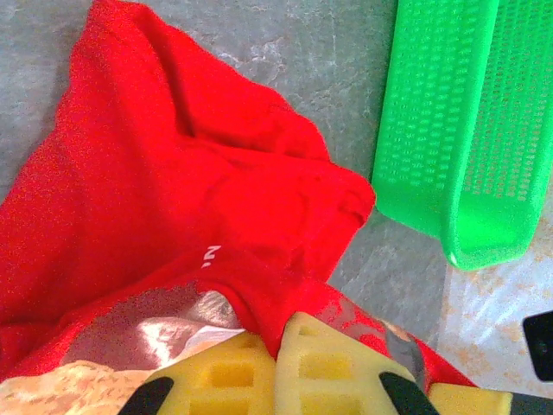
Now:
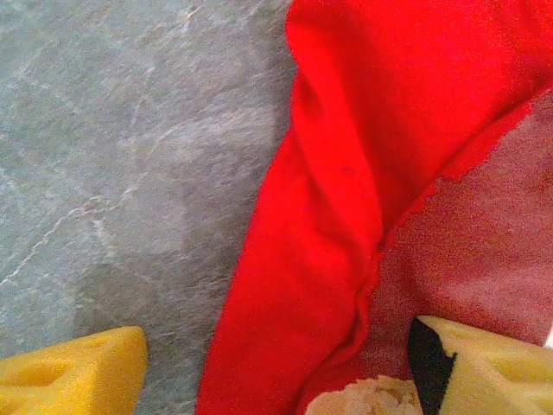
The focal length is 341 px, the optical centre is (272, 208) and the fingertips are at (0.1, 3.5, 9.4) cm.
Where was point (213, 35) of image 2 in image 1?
[30, 28]
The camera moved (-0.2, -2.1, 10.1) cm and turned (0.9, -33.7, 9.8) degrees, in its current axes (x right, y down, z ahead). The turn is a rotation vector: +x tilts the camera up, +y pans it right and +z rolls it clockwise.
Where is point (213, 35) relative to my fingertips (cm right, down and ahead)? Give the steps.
Match in image 1: (30, 28)
Lens distortion: small
Without the rotation = (30, 28) rotated by (-0.9, 33.7, -9.8) degrees = (242, 89)
Shift in y = 89 - 35 = 54 px
Pixels from centre = 89 - 208 = -119 px
Depth = (focal length * move down - pixels from centre * move ahead) / shift = (341 * (-2.1) - (-119) * 10.1) / 54 = (-716.1 - (-1201.9)) / 54 = 485.8 / 54 = 9.0 cm
Right of the camera = (x - centre x) * depth / focal length = (213 - 272) * 9.0 / 341 = -1.6 cm
Down from the camera = (y - centre y) * depth / focal length = (35 - 208) * 9.0 / 341 = -4.6 cm
Offset = (right, down, depth) - fingertips = (-1.6, -4.6, 9.0) - (0.1, 3.5, 9.4) = (-1.7, -8.1, -0.4) cm
Between the fingers? no
